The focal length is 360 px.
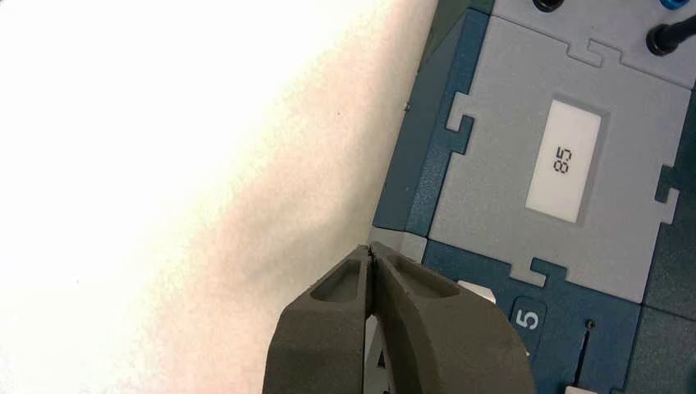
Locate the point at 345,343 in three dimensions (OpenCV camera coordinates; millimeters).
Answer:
(0, 29, 72)

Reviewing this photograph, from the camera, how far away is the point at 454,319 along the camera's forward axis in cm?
7.8

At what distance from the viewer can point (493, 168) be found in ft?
0.477

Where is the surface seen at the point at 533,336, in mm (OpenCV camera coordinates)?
(74, 55, 140)

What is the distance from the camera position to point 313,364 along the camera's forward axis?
69mm

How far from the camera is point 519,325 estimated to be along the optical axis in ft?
0.458

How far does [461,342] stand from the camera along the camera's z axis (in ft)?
0.234

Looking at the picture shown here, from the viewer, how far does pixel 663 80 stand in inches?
6.07

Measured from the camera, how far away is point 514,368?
69 mm

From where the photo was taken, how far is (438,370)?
69mm

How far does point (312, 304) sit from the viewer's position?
86 millimetres

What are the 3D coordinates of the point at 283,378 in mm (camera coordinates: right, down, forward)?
(-12, 35, 69)

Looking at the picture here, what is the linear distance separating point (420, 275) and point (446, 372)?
37 mm
